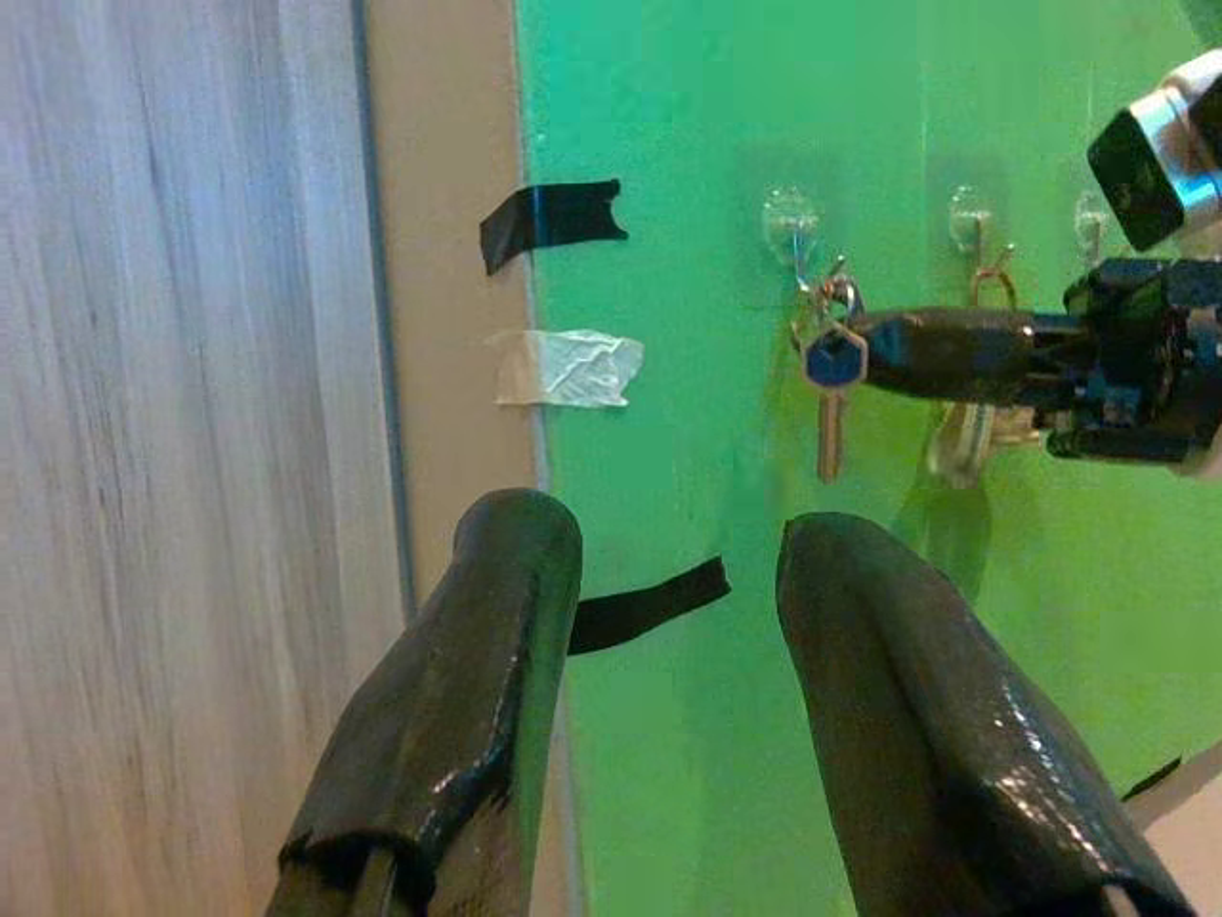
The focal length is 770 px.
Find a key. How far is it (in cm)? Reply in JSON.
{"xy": [837, 358], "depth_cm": 22.7}
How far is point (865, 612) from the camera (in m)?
0.073
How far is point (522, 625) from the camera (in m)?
0.069
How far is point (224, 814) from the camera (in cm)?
32.1
